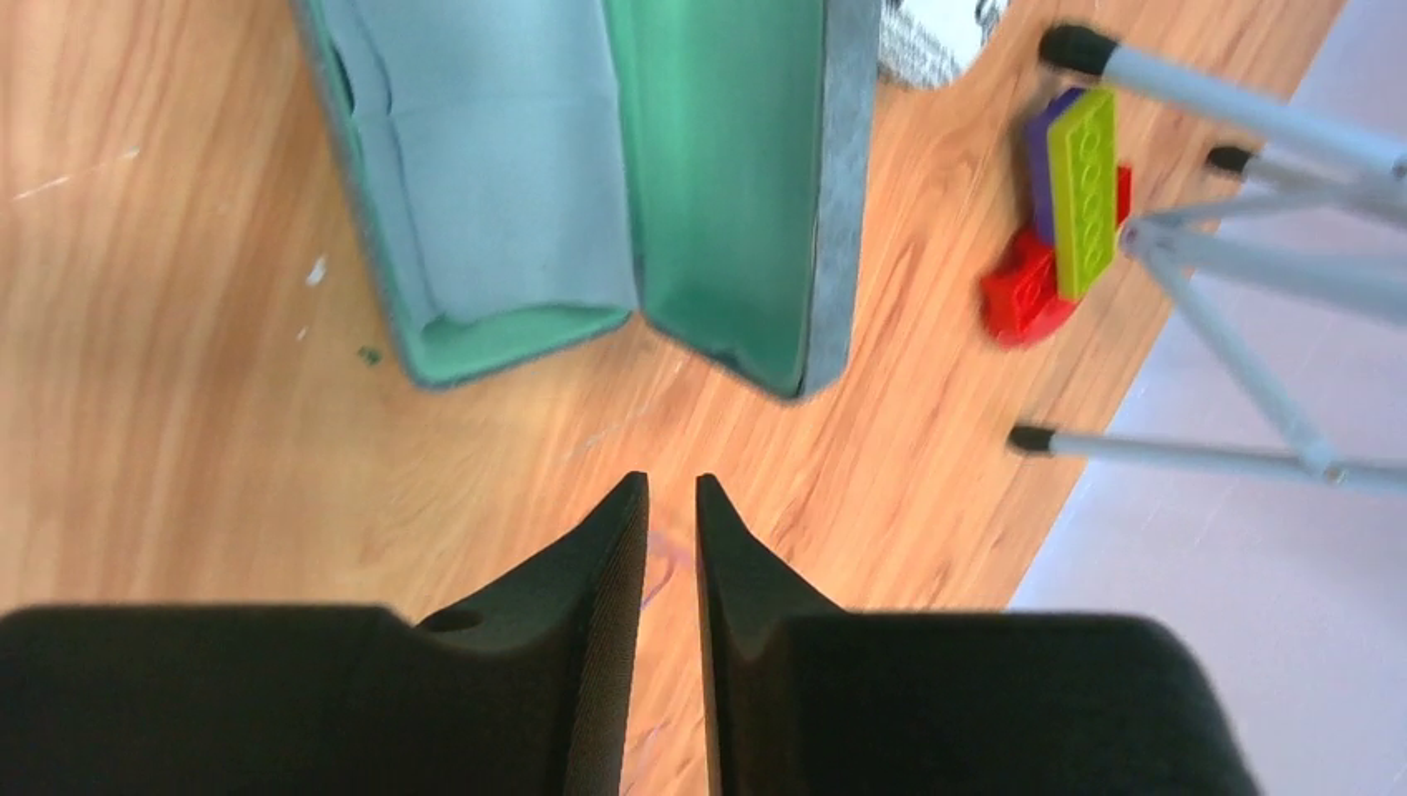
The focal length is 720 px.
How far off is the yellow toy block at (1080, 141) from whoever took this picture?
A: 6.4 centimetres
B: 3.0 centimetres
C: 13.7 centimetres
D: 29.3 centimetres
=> D: 29.3 centimetres
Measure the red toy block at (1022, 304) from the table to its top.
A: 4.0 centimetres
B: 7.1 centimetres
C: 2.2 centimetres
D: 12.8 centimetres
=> C: 2.2 centimetres
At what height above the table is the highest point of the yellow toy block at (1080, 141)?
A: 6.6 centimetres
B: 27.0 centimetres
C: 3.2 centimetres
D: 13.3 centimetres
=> C: 3.2 centimetres
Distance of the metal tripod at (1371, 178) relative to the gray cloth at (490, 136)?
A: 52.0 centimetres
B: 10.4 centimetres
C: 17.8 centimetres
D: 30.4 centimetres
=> D: 30.4 centimetres
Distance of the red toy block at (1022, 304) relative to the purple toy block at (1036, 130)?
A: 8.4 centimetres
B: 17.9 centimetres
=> A: 8.4 centimetres
